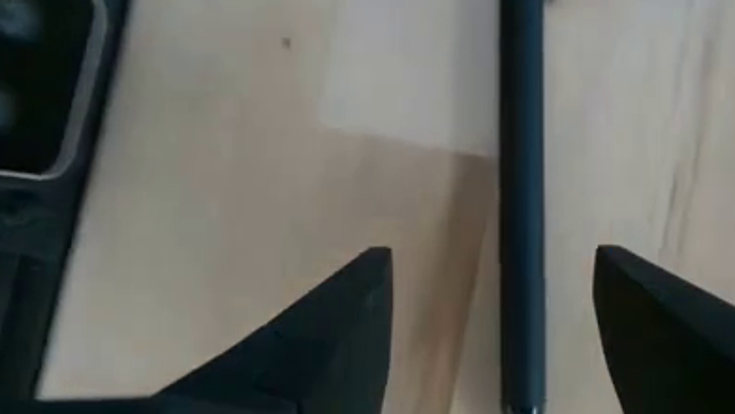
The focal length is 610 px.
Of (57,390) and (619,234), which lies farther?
(57,390)

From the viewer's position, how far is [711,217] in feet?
0.417

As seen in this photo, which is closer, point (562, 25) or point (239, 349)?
point (239, 349)

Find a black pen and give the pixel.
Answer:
(525, 147)

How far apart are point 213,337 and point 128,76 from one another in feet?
0.212

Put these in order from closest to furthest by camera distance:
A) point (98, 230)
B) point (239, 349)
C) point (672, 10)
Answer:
1. point (239, 349)
2. point (672, 10)
3. point (98, 230)

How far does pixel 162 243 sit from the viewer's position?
0.487ft

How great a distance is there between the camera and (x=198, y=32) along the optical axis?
148 millimetres

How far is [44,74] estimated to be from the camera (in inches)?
5.04

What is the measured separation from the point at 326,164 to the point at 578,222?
59mm

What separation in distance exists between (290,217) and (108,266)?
4.4 cm

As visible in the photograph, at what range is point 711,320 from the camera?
0.072m

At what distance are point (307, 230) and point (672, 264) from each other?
82 mm

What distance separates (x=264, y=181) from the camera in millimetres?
145

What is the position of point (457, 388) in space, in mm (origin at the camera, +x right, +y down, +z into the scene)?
(20, 40, 136)

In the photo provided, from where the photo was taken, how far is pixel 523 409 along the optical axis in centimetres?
13.0

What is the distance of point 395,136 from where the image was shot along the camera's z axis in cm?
14.0

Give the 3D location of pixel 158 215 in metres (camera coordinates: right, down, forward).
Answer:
(-0.048, 0.002, 0.149)
